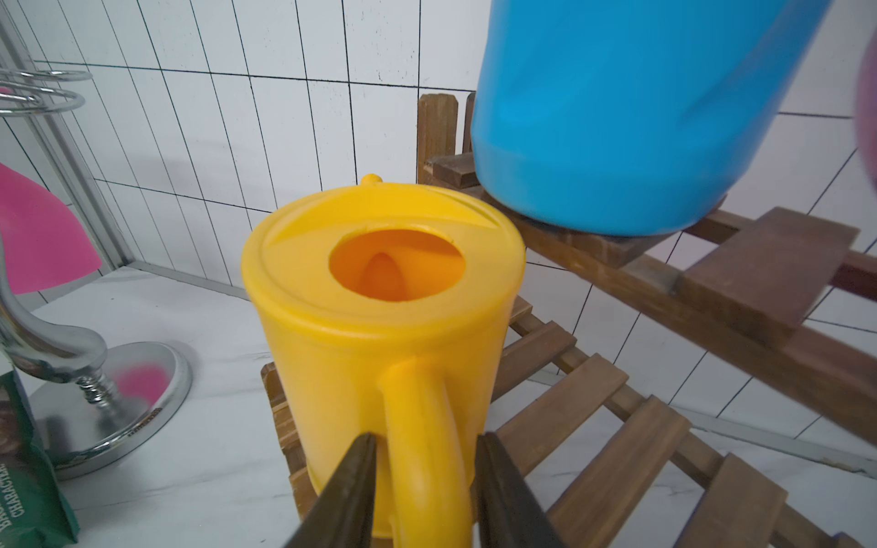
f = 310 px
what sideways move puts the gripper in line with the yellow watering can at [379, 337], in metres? Left by 0.012 metres
